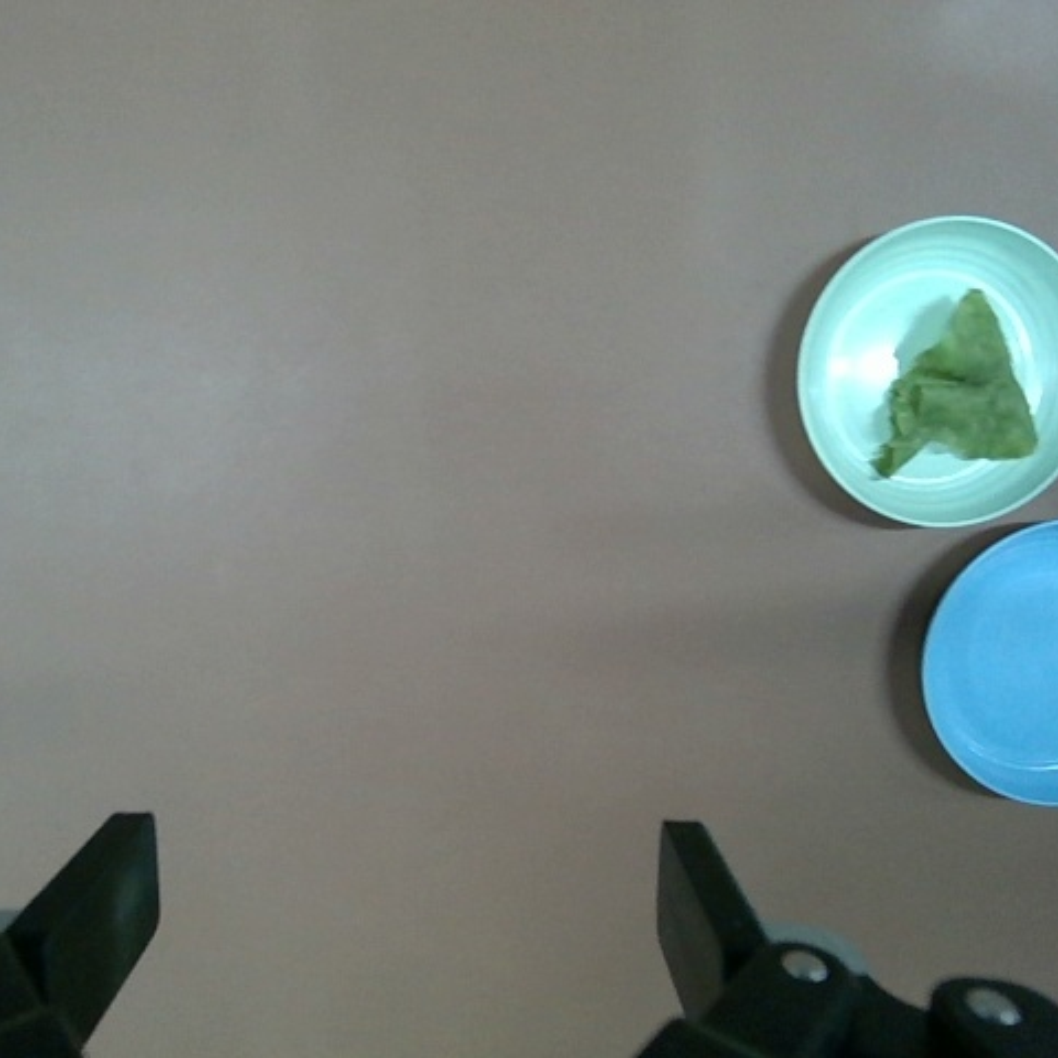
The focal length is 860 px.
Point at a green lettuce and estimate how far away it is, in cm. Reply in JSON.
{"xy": [957, 397], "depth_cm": 55.2}
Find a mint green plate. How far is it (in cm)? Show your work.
Pixel: (884, 309)
Opposite edges: (951, 217), (951, 525)
Size in the image = 525 − 217 = 308 px
Real size ≈ 19.8 cm
Depth = focal length × real size / size in the image = 860 × 19.8 / 308 = 55.3 cm
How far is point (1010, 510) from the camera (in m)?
0.56
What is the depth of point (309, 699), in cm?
59.2
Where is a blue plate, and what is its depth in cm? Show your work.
Pixel: (1041, 660)
Opposite edges: (1042, 523), (1042, 803)
Size in the image = 803 − 523 = 280 px
Real size ≈ 19.5 cm
Depth = focal length × real size / size in the image = 860 × 19.5 / 280 = 59.9 cm
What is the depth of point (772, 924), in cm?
61.2
